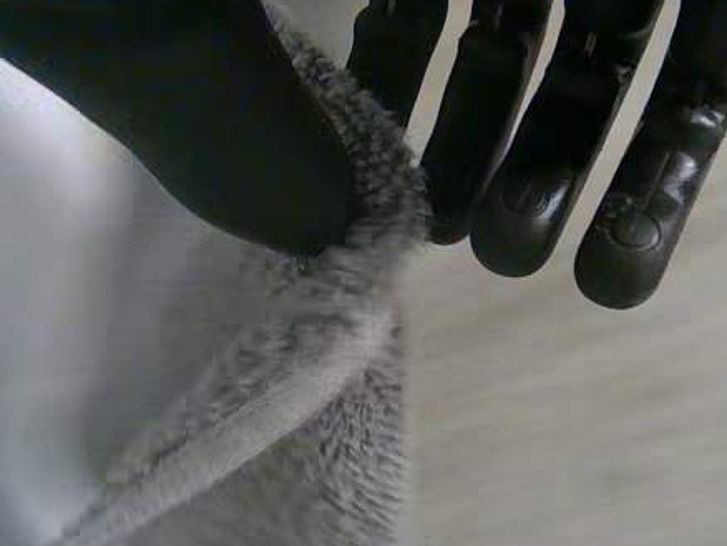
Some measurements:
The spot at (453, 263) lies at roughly 64.3 cm from the camera.
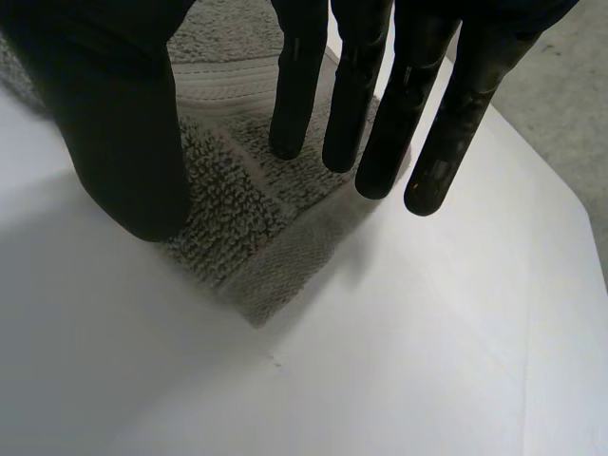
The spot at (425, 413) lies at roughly 14.9 cm from the camera.
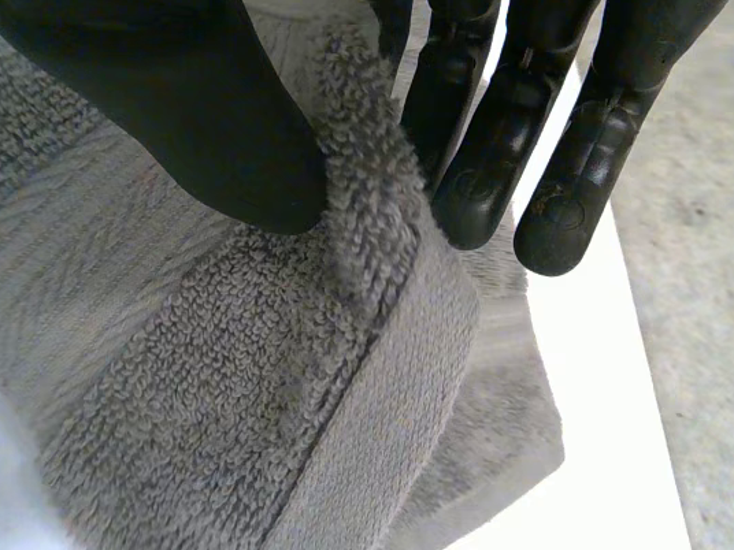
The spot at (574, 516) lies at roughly 41.0 cm from the camera.
